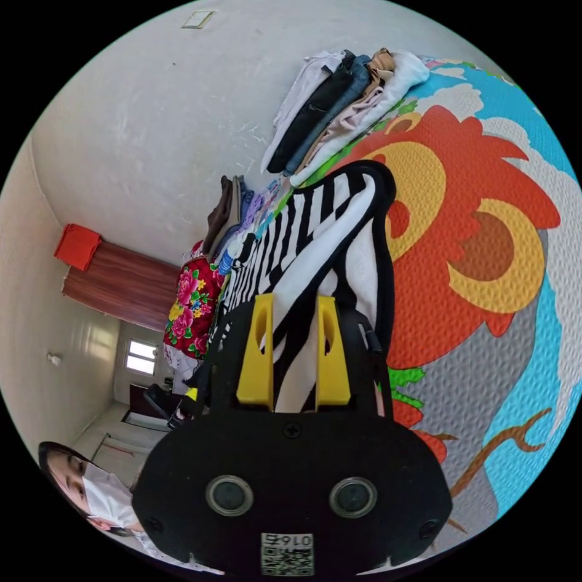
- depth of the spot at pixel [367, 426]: 4 centimeters.
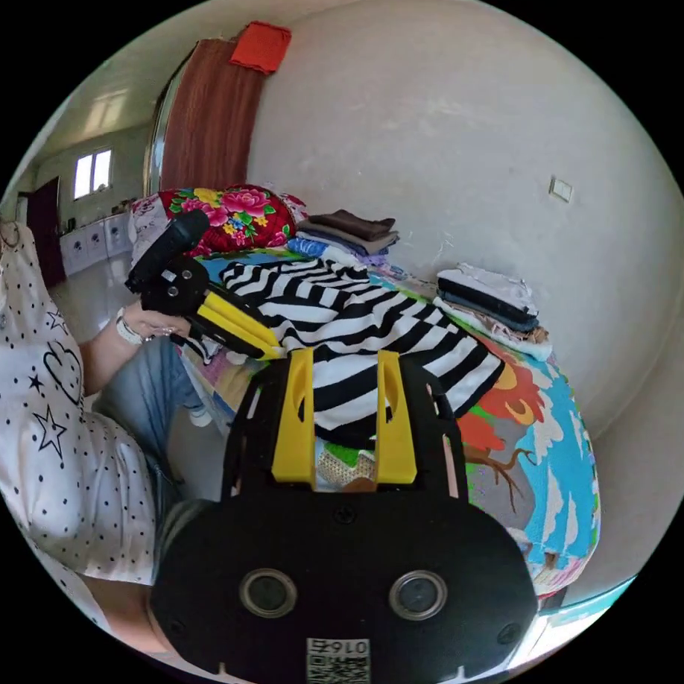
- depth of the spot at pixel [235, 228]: 104 centimeters.
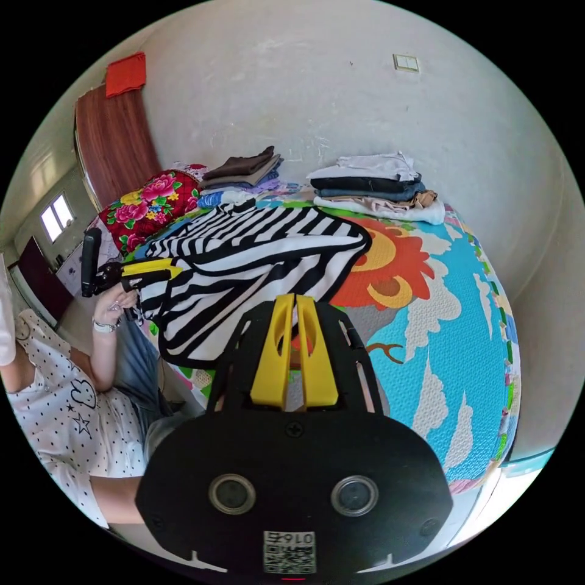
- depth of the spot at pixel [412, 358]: 24 centimeters.
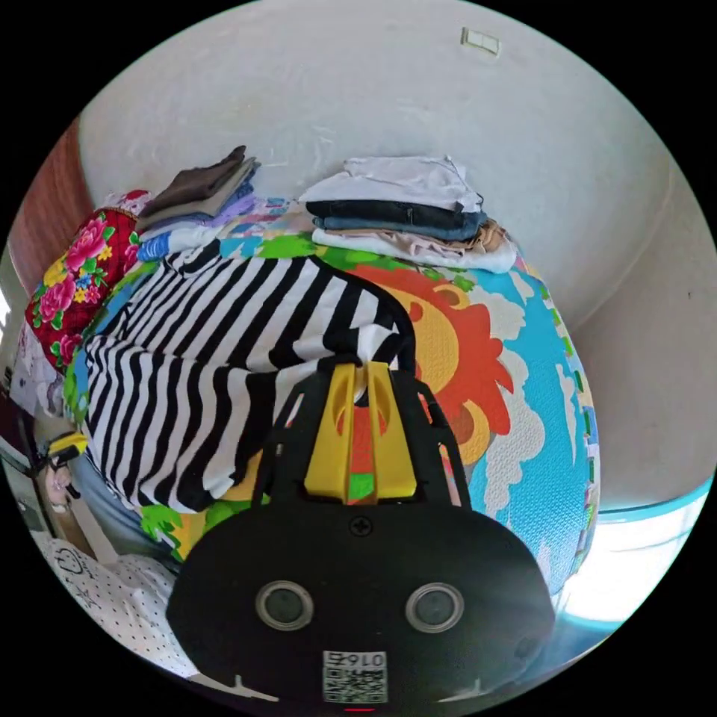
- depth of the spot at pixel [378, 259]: 53 centimeters.
